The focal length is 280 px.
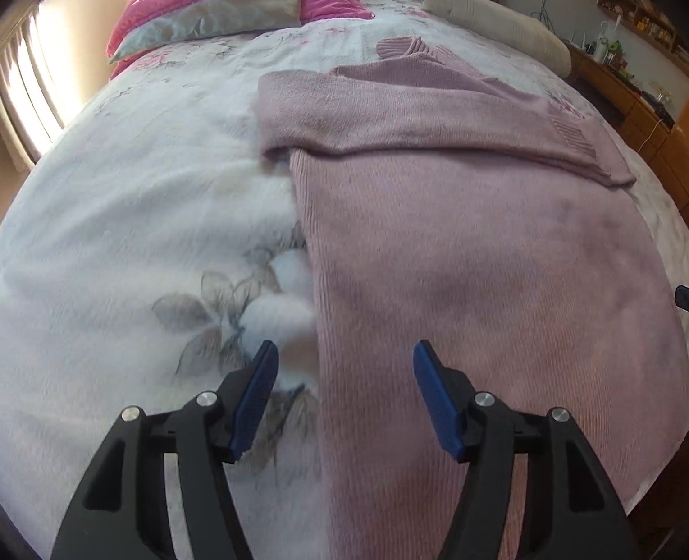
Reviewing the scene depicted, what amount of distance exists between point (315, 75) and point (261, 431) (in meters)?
0.326

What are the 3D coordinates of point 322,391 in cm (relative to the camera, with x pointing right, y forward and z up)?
(-1.0, 11.5, -4.9)

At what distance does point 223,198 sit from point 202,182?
0.027 meters

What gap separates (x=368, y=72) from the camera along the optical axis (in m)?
0.279

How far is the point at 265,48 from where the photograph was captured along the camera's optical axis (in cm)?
34.8

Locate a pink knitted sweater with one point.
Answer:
[475,252]

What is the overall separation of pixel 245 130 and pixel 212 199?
0.112 m

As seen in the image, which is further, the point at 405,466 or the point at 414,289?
the point at 414,289

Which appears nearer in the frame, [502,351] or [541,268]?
[502,351]

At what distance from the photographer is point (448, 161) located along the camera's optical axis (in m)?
0.201

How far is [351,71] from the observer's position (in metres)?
0.279

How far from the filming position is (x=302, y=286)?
0.475ft

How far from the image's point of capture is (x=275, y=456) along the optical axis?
10.6 cm

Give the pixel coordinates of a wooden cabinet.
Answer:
[637, 113]

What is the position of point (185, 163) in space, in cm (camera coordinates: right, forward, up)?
(-12.9, 18.4, 9.5)

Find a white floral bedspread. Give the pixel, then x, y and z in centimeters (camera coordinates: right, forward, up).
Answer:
(142, 234), at (-13.4, 14.6, 3.0)

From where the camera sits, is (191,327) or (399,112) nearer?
(191,327)

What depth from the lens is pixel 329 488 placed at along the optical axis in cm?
9.5

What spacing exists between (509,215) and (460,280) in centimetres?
7.8

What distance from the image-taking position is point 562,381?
0.403 feet
